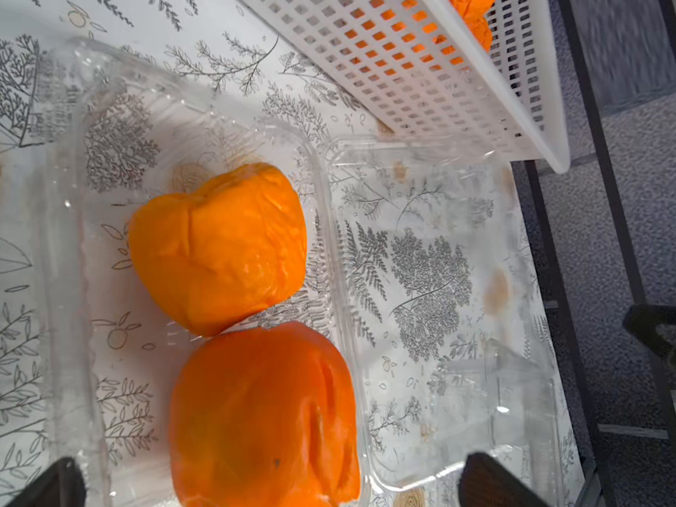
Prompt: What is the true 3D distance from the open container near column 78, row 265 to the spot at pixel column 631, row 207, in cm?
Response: 66.6

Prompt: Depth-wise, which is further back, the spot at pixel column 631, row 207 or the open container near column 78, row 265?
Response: spot at pixel column 631, row 207

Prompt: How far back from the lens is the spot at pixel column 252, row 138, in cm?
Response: 23.7

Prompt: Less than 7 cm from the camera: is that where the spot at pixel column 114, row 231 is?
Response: no

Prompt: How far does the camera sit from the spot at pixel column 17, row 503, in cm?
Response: 6.8

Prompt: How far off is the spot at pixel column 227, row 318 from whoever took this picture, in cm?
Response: 15.7

